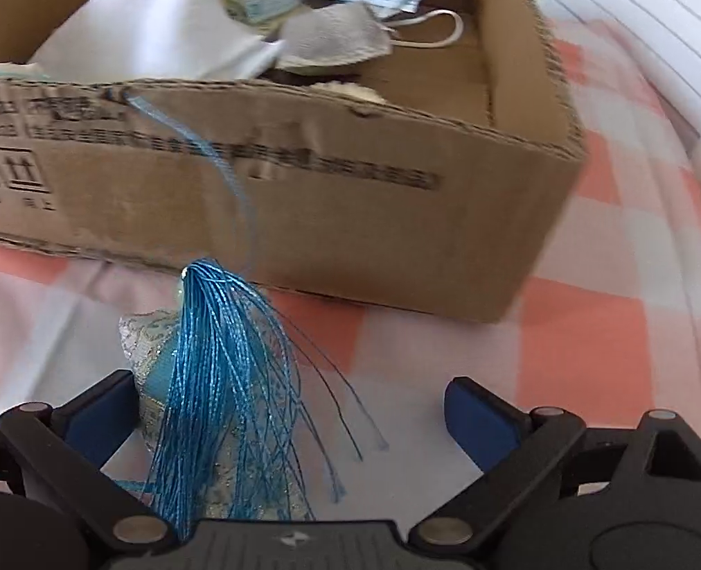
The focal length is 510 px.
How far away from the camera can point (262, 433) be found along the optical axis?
4.57 inches

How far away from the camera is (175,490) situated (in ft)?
0.357

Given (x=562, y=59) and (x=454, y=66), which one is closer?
(x=454, y=66)

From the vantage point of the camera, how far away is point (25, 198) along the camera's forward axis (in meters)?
0.149

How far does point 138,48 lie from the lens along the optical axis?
0.195 meters

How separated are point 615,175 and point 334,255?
17.2 centimetres

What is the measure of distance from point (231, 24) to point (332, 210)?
0.404ft

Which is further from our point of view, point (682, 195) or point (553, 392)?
point (682, 195)

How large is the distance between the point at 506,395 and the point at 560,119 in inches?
3.43

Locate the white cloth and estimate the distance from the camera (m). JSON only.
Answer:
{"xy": [159, 20], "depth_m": 0.194}

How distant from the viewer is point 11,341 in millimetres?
152

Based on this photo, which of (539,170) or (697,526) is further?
(539,170)

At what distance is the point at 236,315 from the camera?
11.7cm

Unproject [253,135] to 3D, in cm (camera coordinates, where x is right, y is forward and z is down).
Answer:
(-2.3, 11.9, -3.6)

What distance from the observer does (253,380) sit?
11.8cm

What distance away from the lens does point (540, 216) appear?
12.7 cm

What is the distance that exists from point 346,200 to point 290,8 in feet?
0.648

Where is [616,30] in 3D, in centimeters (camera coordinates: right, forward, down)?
(23.6, 36.3, -21.2)
